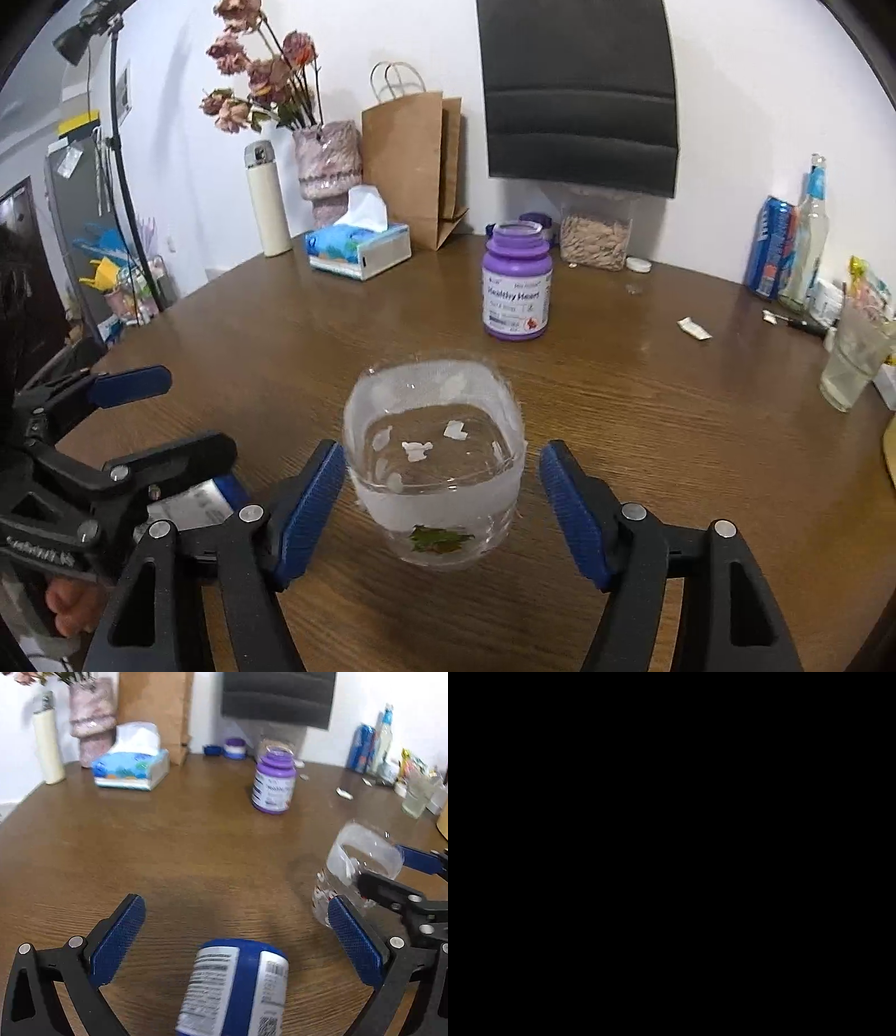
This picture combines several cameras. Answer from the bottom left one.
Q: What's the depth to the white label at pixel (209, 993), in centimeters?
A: 10.1 cm.
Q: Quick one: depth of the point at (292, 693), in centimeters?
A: 35.4 cm.
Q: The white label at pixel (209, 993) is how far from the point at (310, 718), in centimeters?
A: 51.4 cm.
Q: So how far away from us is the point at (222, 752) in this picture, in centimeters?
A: 55.0 cm.
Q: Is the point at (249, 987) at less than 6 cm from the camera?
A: No.
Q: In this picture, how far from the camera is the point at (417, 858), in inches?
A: 5.5 in.
